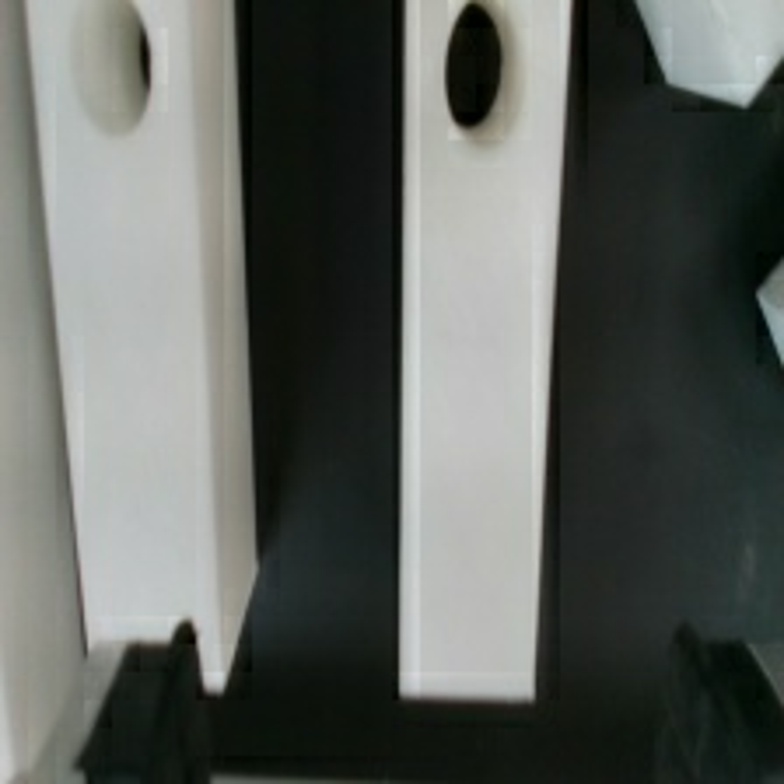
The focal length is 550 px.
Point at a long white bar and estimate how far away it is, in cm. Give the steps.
Position in the image: (484, 204)
Opposite edges: (404, 348), (547, 351)
Size in the image = √((547 - 404)² + (351 - 348)²) = 143 px
Physical size ≈ 2.9 cm
Distance = focal length × physical size / size in the image = 550 × 2.9 / 143 = 11.2 cm
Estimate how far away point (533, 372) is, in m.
0.112
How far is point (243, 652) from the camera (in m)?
0.159
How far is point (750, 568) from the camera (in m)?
0.153
